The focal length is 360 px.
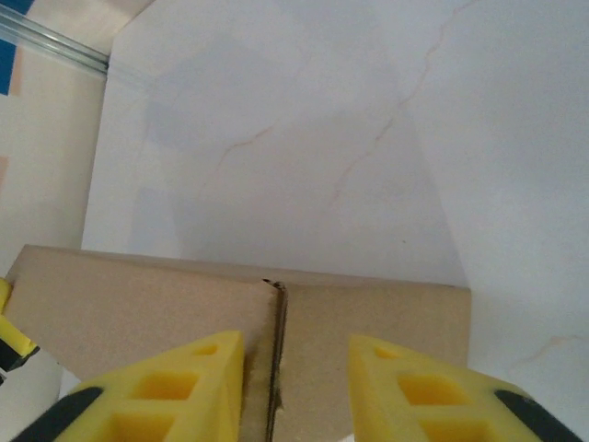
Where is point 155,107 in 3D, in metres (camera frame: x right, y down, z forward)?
(-0.202, -0.167, 0.527)

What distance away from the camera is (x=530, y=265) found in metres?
0.193

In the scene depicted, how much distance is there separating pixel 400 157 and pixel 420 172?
0.063 ft

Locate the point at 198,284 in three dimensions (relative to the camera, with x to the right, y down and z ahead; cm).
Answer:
(-3.0, 2.0, 11.4)

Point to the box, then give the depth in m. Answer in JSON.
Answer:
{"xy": [138, 313], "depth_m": 0.135}

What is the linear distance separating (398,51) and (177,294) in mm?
240

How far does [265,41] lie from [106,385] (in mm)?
378

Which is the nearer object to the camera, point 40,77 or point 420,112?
point 420,112

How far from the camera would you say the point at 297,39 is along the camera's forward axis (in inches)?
13.50

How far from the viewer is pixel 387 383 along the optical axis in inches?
2.60

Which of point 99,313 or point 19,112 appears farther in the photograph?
point 19,112

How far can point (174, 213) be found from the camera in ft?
1.462

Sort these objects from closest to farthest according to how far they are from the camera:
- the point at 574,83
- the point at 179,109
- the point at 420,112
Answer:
the point at 574,83 < the point at 420,112 < the point at 179,109

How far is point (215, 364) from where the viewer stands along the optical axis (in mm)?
73

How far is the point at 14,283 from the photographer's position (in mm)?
264

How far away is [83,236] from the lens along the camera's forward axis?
25.45 inches

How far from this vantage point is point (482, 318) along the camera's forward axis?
0.671 ft

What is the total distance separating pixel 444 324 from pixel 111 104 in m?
0.674
